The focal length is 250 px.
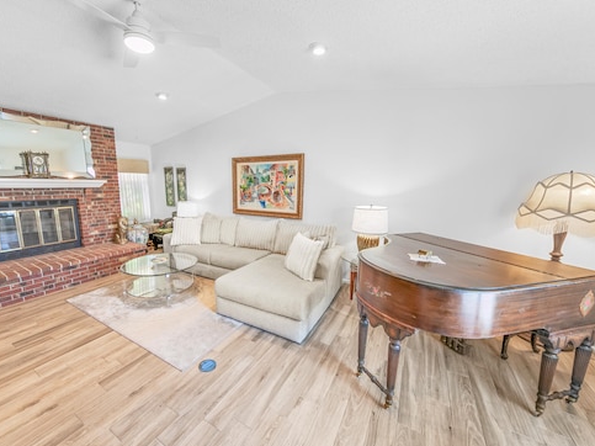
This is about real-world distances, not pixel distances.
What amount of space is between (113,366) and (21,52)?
2735 mm

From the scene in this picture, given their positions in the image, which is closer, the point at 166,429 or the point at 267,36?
the point at 166,429

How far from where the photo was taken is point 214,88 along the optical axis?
3080mm

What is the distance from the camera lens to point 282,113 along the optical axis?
360cm

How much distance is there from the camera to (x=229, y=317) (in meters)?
2.47

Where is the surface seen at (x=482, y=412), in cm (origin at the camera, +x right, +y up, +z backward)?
(109, -116, -174)

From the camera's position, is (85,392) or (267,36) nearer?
(85,392)

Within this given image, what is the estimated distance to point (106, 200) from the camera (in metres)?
3.74

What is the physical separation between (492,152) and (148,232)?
198 inches

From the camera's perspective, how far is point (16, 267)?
8.33ft

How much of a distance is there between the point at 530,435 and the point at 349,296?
69.8 inches

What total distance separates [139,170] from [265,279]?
3839mm

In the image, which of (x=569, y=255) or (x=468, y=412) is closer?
(x=468, y=412)

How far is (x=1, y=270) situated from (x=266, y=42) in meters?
3.81

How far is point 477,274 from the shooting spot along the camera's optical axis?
5.16 feet

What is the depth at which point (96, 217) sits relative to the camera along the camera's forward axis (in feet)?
11.9

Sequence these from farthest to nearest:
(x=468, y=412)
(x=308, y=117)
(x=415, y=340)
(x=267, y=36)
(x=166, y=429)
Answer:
(x=308, y=117)
(x=415, y=340)
(x=267, y=36)
(x=468, y=412)
(x=166, y=429)

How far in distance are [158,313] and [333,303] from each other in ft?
6.39

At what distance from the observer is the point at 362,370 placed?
6.30ft

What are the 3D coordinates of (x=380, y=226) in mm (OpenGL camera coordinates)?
(815, -37, -2844)

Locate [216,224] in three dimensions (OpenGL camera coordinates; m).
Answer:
(-1.37, -0.03, -3.93)

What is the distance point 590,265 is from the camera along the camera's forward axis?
261cm

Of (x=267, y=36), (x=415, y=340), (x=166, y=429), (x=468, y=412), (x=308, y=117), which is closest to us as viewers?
(x=166, y=429)
